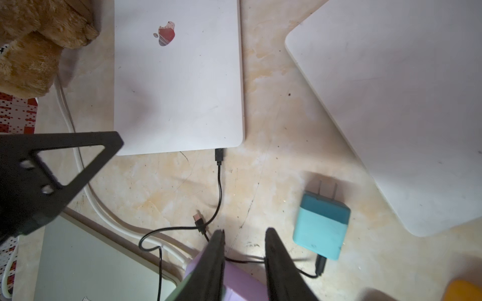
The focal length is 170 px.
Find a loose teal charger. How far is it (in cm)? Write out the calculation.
Location: (322, 226)
Edge pixels: (313, 251), (329, 198)
Size in the image = √((329 − 313)² + (251 − 198)²) = 55 px
Actual size ≈ 4.8 cm
Depth = focal length × actual size / size in the image = 170 × 4.8 / 55 = 14.8 cm
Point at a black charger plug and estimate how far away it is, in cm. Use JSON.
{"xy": [219, 155], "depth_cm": 20.6}
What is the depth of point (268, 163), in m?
0.196
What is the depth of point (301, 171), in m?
0.184
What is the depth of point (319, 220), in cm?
15.3
